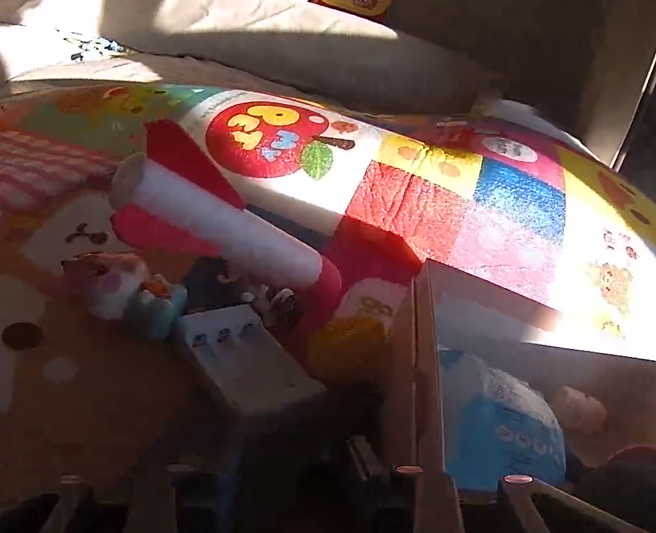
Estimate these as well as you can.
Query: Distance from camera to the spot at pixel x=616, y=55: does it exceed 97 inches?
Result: no
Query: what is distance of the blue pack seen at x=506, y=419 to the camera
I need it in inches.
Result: 8.6 inches
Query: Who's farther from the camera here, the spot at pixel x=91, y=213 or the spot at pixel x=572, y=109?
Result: the spot at pixel x=572, y=109
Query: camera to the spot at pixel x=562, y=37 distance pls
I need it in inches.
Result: 53.2 inches
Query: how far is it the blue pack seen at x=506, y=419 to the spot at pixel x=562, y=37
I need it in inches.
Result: 61.0 inches
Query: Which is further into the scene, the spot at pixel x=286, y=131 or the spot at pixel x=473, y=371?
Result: the spot at pixel x=286, y=131
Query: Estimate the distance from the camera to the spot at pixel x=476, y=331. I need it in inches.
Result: 12.1 inches
